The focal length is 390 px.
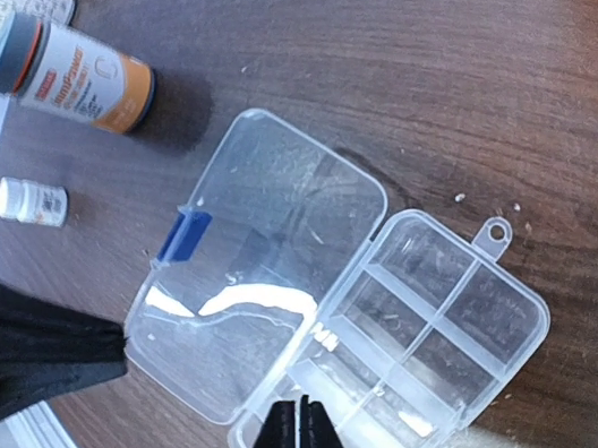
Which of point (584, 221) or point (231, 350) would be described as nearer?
point (584, 221)

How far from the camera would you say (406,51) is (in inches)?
5.77

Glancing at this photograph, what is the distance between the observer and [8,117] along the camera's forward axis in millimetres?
457

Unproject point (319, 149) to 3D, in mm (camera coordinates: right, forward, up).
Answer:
(9, 164, 32)

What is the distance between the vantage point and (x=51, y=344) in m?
0.081

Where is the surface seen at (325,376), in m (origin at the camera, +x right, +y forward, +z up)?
(0.010, 0.140, -0.059)

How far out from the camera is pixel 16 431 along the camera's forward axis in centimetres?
33.8

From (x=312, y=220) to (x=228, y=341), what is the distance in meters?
0.072

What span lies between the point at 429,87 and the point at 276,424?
130 mm

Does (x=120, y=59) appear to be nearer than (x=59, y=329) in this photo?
No

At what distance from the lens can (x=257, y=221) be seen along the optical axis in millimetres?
176

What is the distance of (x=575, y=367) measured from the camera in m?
0.101

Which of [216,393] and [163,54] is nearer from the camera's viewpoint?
[216,393]

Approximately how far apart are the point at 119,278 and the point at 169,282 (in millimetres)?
55

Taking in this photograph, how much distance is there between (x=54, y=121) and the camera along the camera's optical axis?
1.092 feet

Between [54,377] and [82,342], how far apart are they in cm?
1.4

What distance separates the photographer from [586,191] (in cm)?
10.6
